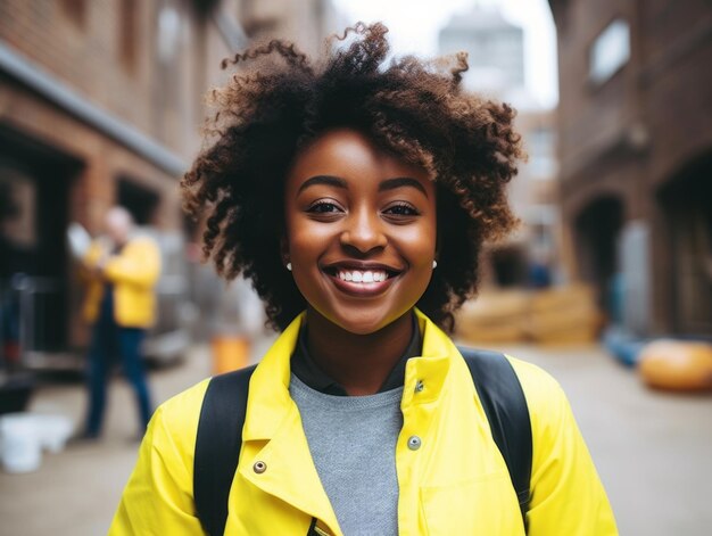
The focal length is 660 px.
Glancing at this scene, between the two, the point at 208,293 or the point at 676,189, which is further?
the point at 208,293

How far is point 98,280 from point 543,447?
4773 mm

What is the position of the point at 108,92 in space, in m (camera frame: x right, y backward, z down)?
(-3.40, -9.10, -2.41)

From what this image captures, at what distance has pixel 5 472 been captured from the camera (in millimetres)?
4605

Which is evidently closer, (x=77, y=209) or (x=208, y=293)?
(x=77, y=209)

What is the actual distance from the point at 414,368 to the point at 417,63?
2.41 feet

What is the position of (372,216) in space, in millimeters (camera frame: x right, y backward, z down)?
(36, -1448, -112)

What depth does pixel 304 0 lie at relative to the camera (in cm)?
2378

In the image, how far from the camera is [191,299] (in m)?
13.1

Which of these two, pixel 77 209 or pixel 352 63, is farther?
pixel 77 209

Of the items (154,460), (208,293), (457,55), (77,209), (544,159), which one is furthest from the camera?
(544,159)

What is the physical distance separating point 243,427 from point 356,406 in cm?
25

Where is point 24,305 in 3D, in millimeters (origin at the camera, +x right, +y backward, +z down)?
(-3873, -7730, 439)

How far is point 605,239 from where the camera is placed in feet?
52.7

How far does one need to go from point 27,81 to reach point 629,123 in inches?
378

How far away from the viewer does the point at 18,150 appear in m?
7.53

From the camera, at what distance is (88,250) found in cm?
577

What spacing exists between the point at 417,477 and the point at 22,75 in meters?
6.63

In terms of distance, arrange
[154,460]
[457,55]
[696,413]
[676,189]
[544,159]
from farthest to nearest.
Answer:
[544,159] > [676,189] > [696,413] > [457,55] > [154,460]

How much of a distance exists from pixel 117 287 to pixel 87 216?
3.42 m

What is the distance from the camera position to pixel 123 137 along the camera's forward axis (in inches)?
365

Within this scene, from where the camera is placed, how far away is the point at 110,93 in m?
9.19

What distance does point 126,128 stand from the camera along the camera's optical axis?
373 inches
